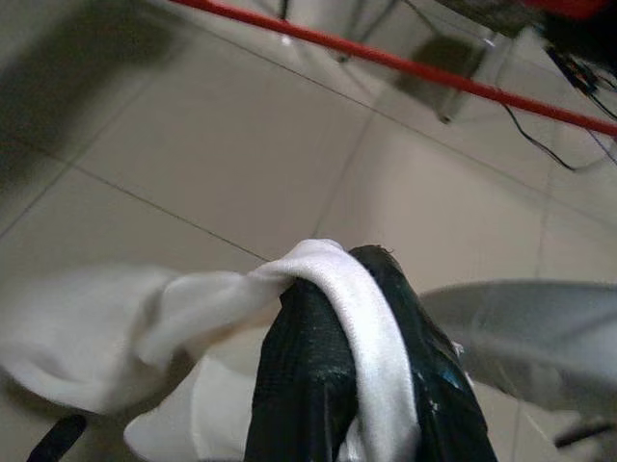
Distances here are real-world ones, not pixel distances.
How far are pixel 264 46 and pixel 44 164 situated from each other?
65.3 centimetres

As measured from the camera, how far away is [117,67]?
0.989 meters

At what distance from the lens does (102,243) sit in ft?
2.730

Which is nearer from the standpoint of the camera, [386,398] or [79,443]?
[386,398]

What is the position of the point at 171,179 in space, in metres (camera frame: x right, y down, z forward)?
(-0.318, -0.116, 0.905)

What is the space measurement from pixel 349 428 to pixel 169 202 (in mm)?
890

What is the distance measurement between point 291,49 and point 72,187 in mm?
705

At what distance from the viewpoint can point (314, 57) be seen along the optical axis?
1.164m

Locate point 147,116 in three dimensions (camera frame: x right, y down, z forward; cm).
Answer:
(-39.2, -27.4, 95.3)

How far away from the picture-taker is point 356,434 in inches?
2.37

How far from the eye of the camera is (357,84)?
1.160m

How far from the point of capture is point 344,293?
0.068 metres

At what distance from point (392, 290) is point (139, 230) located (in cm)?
87.2

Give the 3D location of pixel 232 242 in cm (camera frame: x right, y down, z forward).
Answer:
(-17.1, 2.8, 87.7)

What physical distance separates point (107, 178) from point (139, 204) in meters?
0.097

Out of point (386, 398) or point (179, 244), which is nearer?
point (386, 398)

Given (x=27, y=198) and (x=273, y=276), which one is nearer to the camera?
(x=273, y=276)

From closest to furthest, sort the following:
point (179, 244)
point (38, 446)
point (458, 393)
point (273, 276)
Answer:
point (458, 393) → point (273, 276) → point (38, 446) → point (179, 244)

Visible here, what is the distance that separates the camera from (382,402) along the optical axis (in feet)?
0.190

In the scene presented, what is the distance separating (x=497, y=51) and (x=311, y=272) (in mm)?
1292

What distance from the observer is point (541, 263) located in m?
1.033

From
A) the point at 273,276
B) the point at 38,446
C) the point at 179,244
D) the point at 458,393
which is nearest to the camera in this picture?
the point at 458,393

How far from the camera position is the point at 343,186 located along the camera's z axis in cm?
99.5
